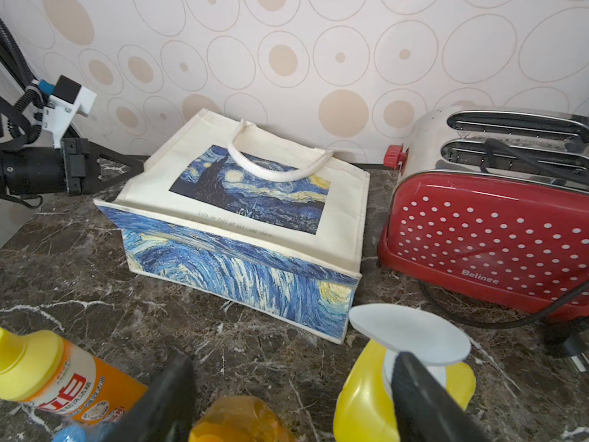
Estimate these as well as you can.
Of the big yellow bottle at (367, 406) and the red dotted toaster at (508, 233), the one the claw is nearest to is the big yellow bottle.
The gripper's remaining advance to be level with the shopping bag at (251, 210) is 0.326 m.
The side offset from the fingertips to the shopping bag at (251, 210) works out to 0.065 m left.
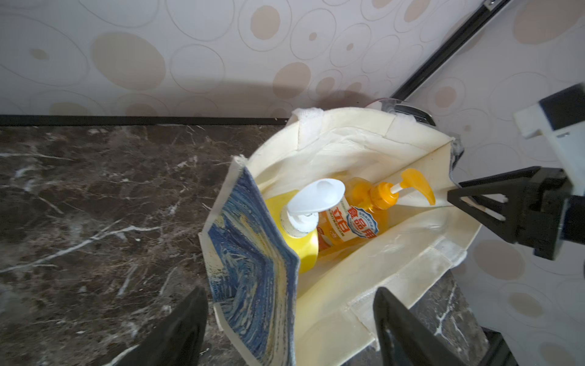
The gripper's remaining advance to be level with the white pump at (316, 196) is 0.073 m.
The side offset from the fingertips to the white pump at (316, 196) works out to 0.020 m right.
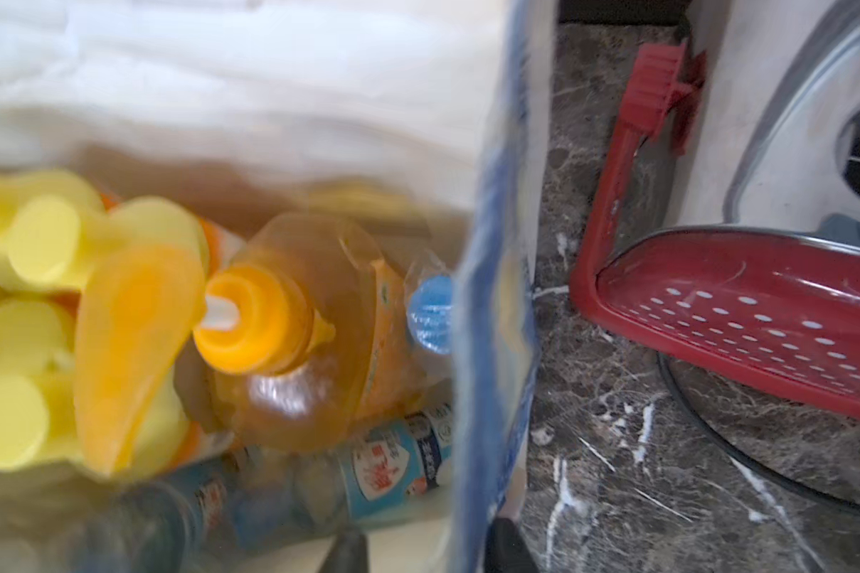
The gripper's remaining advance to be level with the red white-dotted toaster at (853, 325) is 0.089 m.
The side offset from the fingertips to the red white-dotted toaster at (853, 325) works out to 0.158 m right.
